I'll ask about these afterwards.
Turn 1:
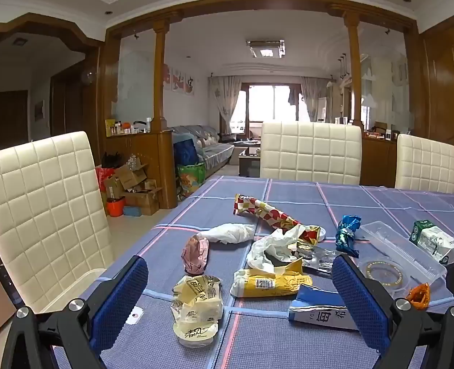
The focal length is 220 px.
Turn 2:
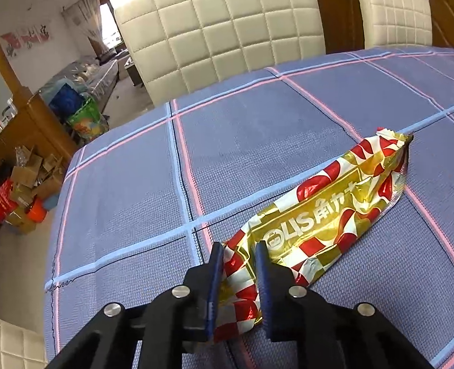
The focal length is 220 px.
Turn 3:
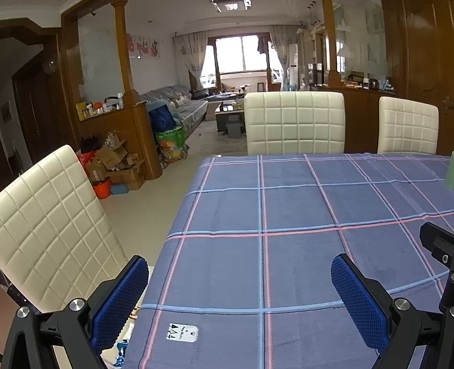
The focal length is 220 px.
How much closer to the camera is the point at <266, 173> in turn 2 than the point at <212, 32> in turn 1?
2.99 metres
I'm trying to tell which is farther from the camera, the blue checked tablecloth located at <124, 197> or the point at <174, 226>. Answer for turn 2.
the blue checked tablecloth located at <124, 197>
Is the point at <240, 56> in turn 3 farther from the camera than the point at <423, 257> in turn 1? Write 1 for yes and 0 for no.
1
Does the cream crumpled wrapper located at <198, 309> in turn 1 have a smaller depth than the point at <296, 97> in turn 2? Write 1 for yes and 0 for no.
1
